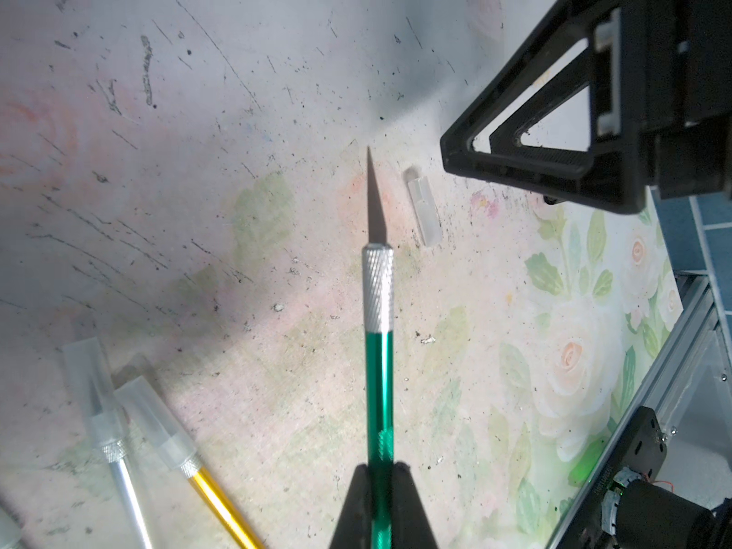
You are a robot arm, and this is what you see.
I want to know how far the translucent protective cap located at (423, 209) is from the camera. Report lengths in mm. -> 198 millimeters.
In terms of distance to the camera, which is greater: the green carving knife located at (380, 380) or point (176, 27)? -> Point (176, 27).
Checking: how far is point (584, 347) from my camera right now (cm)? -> 26.9 centimeters.
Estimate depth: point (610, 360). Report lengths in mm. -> 287 millimeters.
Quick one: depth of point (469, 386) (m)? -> 0.212 meters.
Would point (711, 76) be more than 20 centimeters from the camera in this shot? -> No.
